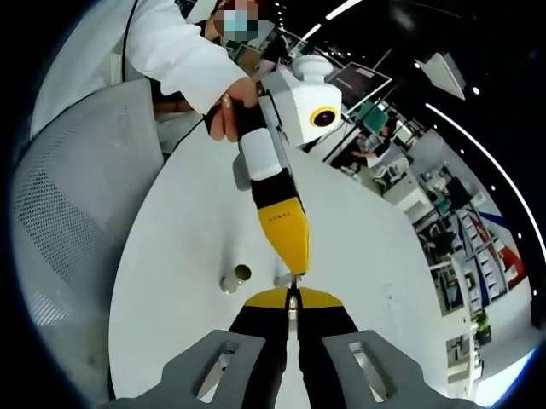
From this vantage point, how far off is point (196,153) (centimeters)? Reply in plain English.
The camera is separated from point (196,153) by 33.5 centimeters.
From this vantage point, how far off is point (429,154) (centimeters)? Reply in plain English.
The camera is separated from point (429,154) by 363.6 centimeters.
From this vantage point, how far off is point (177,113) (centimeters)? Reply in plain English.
The camera is separated from point (177,113) by 62.2 centimeters.
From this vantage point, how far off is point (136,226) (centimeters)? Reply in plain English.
The camera is separated from point (136,226) by 19.3 centimeters.
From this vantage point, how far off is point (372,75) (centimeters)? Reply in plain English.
The camera is separated from point (372,75) by 51.1 centimeters.
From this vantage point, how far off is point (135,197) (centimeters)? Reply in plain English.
The camera is separated from point (135,197) by 22.1 centimeters.
